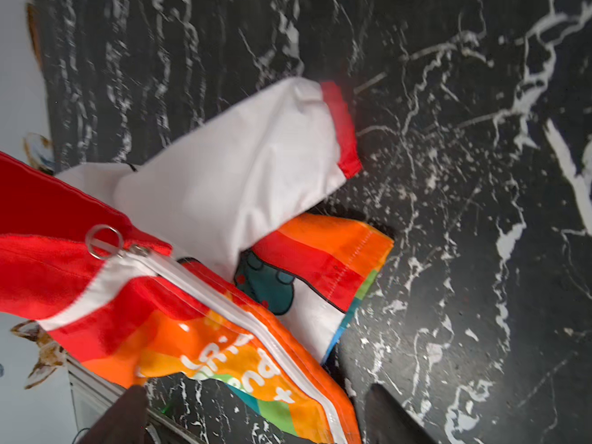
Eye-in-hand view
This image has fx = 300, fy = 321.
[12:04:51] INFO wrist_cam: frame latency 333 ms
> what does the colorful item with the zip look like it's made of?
it looks like it's made of soft fabric.
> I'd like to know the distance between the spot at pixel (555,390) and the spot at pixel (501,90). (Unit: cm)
21.9
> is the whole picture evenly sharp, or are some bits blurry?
it's not evenly sharp, since the dark shapes along the bottom edge look blurry.
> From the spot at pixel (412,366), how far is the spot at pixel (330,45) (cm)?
29.7
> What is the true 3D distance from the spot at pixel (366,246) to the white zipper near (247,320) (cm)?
12.6
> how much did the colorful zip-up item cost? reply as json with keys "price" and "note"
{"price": null, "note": "can't tell the price from a photo"}
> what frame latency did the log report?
333 ms
